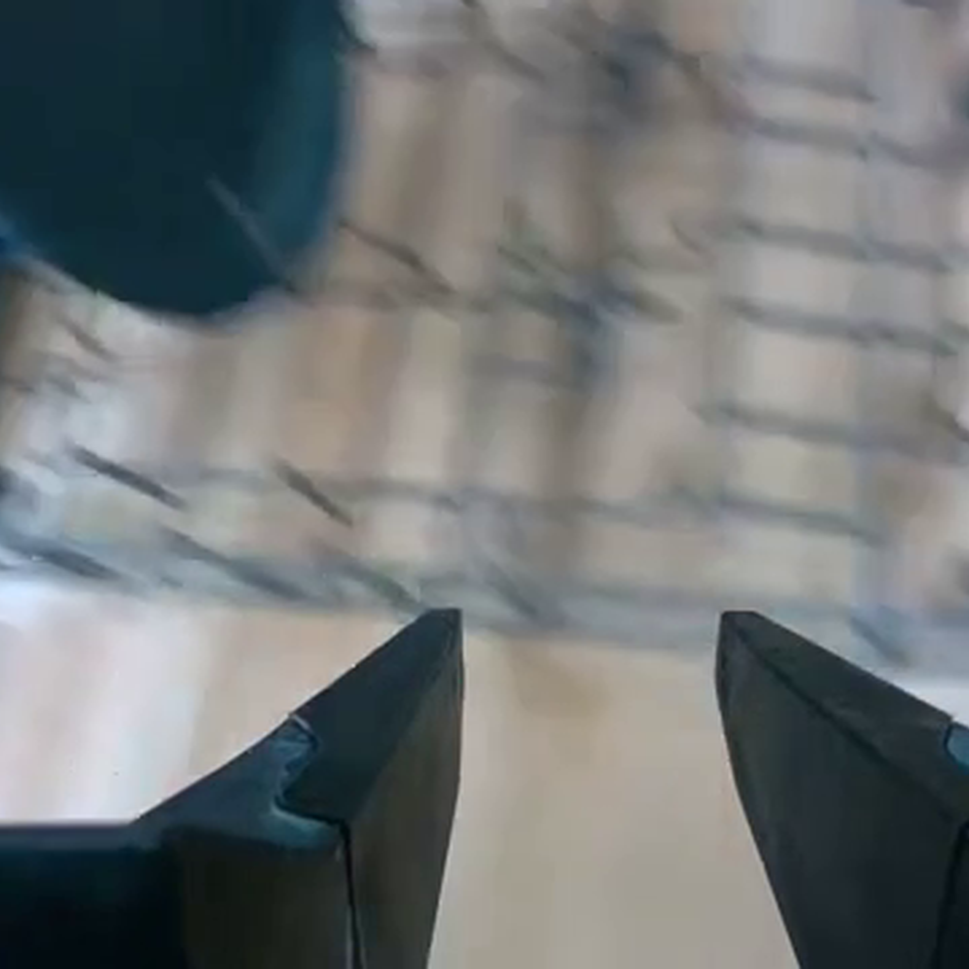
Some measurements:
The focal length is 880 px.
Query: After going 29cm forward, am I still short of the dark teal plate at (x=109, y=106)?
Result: no
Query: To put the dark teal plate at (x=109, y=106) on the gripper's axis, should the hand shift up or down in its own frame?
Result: up
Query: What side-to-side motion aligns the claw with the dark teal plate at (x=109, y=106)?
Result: 11.7cm to the left
